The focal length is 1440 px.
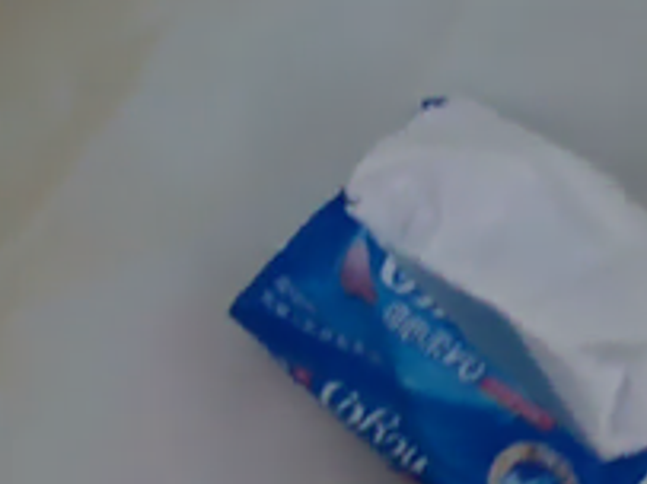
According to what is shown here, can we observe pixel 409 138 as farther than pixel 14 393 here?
No

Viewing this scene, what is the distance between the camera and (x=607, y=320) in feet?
1.331

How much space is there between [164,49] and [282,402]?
13.5 centimetres

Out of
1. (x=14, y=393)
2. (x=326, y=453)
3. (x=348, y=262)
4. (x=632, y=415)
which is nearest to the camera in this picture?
(x=632, y=415)

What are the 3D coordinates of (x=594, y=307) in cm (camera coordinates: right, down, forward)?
(7.7, 1.9, 40.8)

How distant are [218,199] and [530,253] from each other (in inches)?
5.32

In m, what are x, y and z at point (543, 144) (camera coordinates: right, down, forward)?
(0.069, -0.031, 0.454)

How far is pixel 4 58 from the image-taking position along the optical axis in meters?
0.549

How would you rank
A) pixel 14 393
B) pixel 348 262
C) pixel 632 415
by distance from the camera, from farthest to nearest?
pixel 14 393
pixel 348 262
pixel 632 415

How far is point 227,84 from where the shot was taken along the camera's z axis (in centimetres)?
52.1

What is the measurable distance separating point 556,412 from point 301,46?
0.576 feet

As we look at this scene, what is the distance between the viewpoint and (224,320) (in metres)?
0.505

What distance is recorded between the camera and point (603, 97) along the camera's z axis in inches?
18.81

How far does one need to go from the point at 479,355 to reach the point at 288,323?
64mm

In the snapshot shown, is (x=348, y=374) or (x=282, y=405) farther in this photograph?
(x=282, y=405)

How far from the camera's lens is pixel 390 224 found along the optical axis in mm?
434

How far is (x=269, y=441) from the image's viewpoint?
1.614 ft

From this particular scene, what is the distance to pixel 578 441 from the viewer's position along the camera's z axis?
1.335ft

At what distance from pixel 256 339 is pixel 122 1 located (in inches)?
5.90

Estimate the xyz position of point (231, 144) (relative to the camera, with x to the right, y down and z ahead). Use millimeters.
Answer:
(-32, -34, 516)

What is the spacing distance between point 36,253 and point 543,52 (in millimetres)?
190

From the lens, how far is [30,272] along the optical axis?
1.739 feet

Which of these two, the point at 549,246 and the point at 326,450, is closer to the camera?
the point at 549,246
